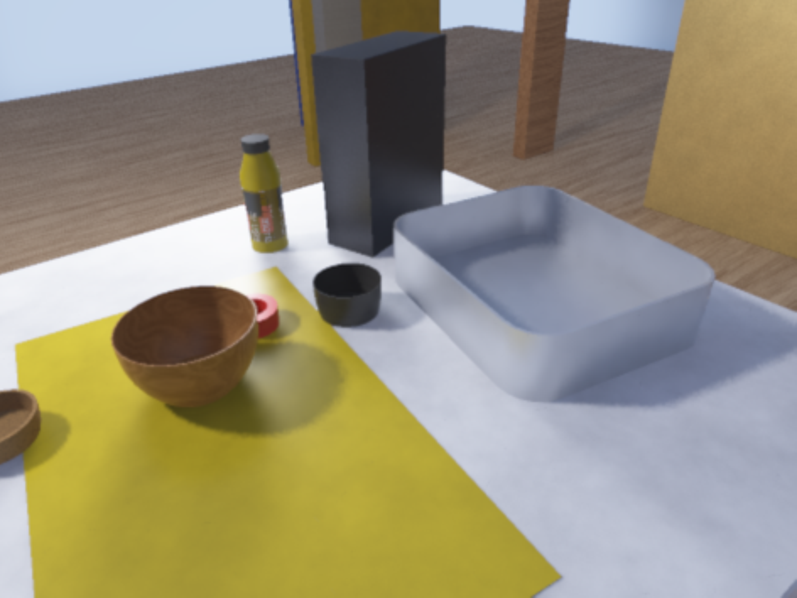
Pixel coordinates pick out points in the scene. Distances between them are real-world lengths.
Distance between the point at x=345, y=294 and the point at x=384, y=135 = 6.7 inches
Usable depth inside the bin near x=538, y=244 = 2.4 inches
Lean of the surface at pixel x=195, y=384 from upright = 12°
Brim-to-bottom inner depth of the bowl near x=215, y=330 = 2.3 inches
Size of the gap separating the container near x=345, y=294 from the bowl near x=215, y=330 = 2.7 inches
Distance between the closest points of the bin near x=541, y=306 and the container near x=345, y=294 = 1.2 inches
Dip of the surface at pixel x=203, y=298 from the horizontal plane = 85°
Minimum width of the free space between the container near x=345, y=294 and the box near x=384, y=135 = 2.9 inches
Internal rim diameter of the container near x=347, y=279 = 2.5 inches
